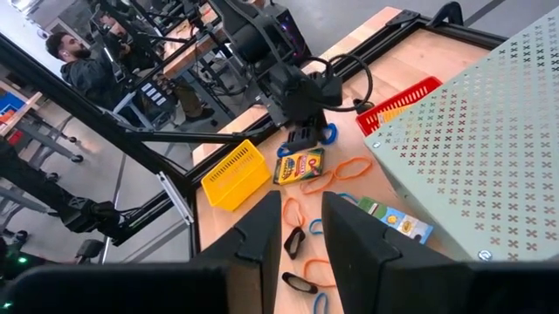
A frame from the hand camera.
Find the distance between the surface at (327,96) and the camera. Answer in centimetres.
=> 46.5
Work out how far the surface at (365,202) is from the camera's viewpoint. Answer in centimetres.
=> 44.7
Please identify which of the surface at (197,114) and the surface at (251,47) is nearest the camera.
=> surface at (251,47)
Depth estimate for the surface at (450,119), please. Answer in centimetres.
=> 33.0
